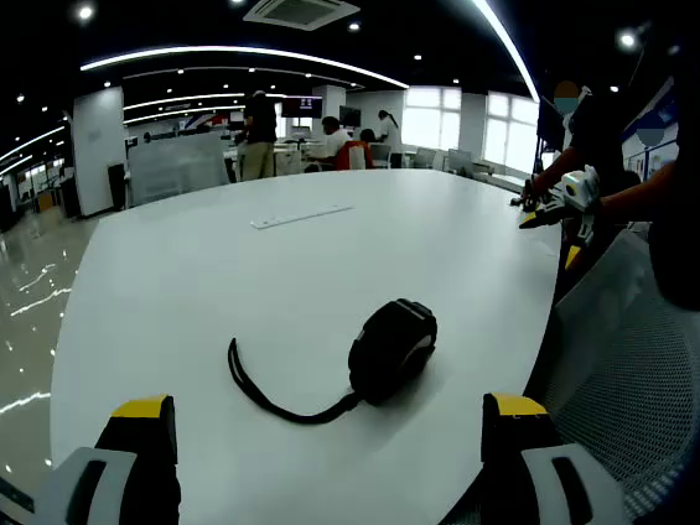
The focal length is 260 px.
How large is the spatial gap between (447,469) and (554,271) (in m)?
0.499

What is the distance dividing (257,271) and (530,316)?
1.417ft

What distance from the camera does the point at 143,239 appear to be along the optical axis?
1.587 feet

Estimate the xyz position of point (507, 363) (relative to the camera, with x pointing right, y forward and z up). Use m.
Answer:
(0.186, 0.253, -0.117)

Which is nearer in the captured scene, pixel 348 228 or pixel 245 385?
pixel 245 385

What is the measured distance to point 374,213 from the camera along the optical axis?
25.86 inches

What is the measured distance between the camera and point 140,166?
0.901 m

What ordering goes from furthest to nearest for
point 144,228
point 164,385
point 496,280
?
point 144,228 → point 496,280 → point 164,385

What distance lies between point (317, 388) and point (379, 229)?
0.398 meters

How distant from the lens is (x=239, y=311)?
1.025 feet

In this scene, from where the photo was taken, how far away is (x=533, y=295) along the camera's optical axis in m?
0.372

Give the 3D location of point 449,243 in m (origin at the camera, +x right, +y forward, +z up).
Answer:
(0.208, 0.525, 0.041)

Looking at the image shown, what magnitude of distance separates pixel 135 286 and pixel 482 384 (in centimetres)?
51.9

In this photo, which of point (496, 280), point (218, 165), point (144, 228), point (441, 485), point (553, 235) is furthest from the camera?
point (218, 165)

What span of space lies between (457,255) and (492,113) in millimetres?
5930

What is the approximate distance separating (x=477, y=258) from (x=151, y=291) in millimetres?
587

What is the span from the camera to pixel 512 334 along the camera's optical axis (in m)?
0.295

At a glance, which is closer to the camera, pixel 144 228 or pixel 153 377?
pixel 153 377

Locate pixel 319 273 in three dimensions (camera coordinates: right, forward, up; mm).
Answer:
(-48, 401, -16)

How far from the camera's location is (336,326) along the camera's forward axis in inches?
11.98

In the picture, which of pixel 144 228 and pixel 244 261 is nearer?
pixel 244 261

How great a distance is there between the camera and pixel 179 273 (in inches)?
14.83

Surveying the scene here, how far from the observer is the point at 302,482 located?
0.481ft
